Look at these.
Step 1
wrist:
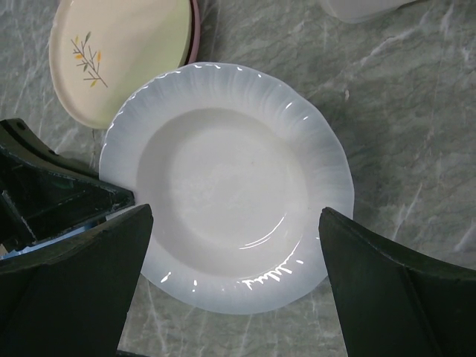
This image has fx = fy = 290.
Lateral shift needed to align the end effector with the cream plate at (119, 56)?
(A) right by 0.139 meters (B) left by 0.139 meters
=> B
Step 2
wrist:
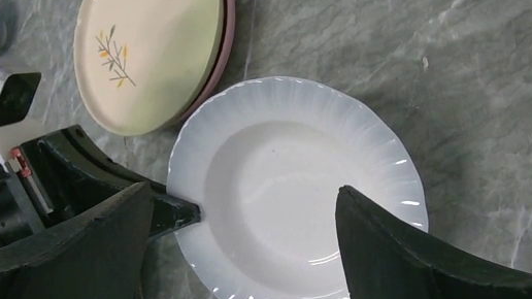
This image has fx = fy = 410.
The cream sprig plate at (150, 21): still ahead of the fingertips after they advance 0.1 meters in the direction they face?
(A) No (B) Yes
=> B
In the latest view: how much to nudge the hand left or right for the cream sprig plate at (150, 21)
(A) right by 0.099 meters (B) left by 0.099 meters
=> B
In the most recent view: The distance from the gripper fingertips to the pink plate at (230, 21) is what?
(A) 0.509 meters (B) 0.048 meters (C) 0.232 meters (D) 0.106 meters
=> C
